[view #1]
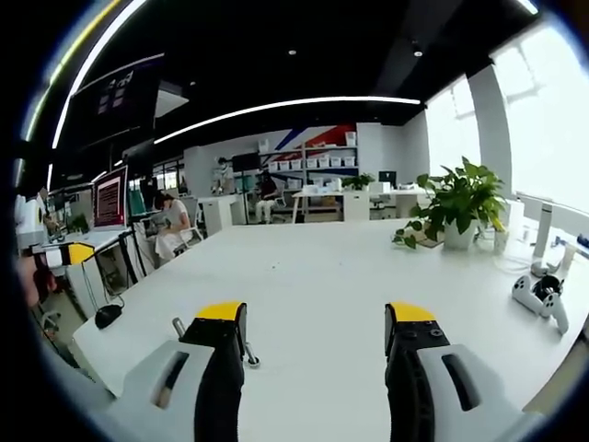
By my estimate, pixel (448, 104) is 267.7 centimeters from the camera.
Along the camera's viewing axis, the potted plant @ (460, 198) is 56.6 centimeters out.
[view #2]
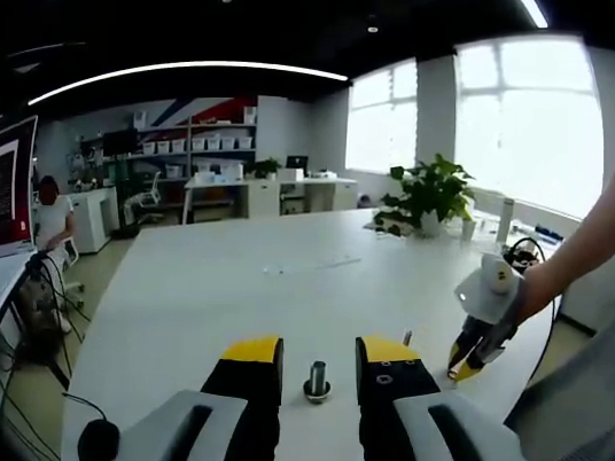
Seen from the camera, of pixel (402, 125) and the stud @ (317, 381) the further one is pixel (402, 125).
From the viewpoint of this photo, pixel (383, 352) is 8.9 centimeters away.
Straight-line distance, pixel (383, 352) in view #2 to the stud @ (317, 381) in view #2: 22.1 centimeters.
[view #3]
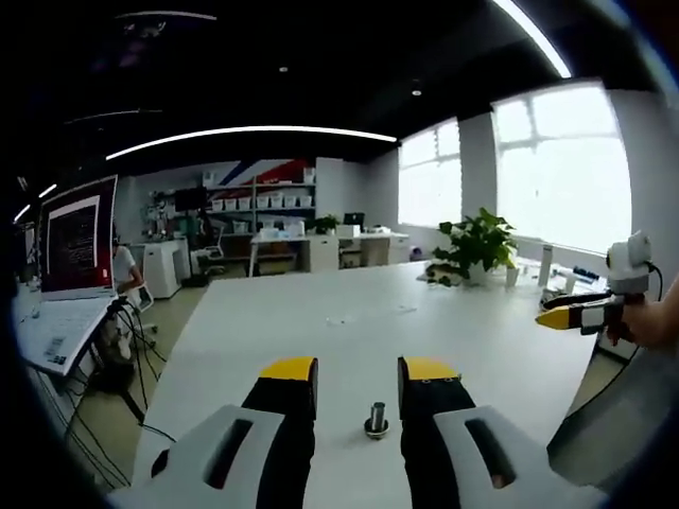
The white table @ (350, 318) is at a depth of 67.3 centimeters.
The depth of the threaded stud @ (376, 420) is 25.3 centimeters.
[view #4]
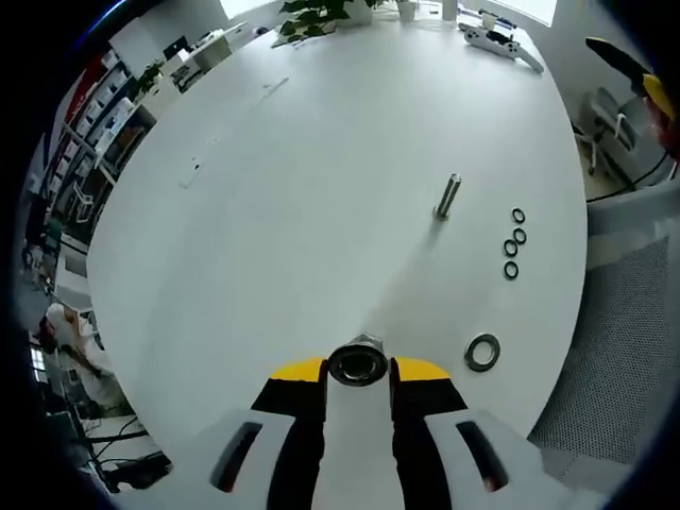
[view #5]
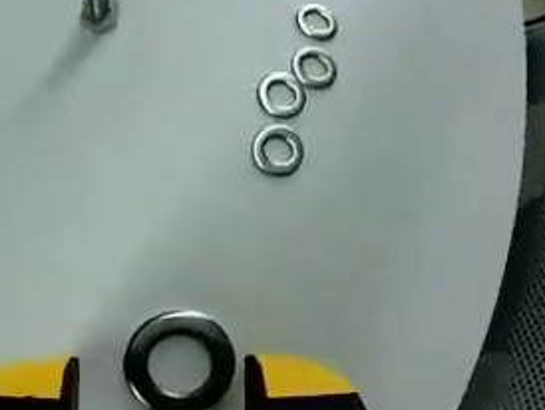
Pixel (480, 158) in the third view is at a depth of 268.8 centimeters.
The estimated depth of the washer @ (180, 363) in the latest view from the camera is 13.3 centimeters.
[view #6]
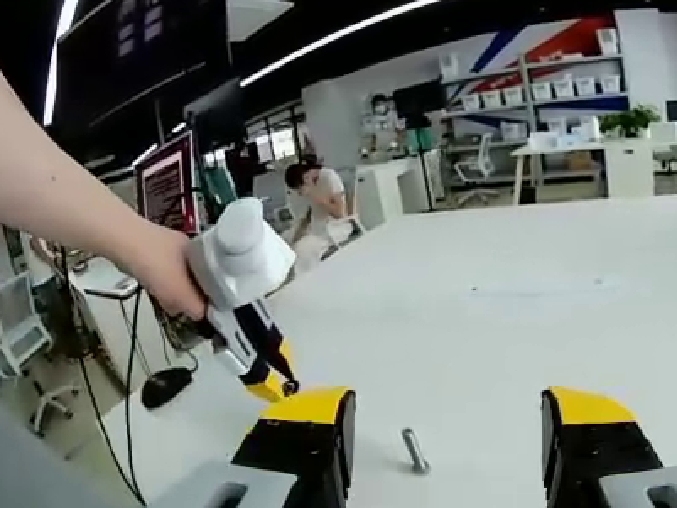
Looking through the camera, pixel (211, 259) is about 27.1 centimeters away.
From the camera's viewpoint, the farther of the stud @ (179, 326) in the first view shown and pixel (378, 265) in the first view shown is pixel (378, 265) in the first view shown.
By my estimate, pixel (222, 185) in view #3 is 535.5 centimeters from the camera.
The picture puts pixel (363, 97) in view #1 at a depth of 370.0 centimeters.
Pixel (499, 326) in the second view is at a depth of 20.8 centimeters.
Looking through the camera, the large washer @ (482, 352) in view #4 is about 17.1 centimeters away.
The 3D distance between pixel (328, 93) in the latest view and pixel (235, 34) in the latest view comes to 331.6 centimeters.
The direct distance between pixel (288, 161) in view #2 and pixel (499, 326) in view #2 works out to 422.9 centimeters.
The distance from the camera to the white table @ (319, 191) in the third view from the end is 23.8 centimeters.
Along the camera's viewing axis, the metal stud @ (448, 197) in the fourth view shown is 17.9 centimeters out.
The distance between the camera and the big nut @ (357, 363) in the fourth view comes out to 12.6 centimeters.
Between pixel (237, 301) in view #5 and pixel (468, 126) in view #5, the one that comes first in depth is pixel (237, 301) in view #5.
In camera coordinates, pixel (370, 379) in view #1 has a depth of 20.9 centimeters.
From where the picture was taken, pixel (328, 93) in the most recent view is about 635.8 centimeters away.
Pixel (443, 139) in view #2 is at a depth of 265.7 centimeters.
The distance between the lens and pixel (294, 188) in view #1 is 637.0 centimeters.
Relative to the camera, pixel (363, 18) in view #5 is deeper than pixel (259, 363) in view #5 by 7.5 centimeters.
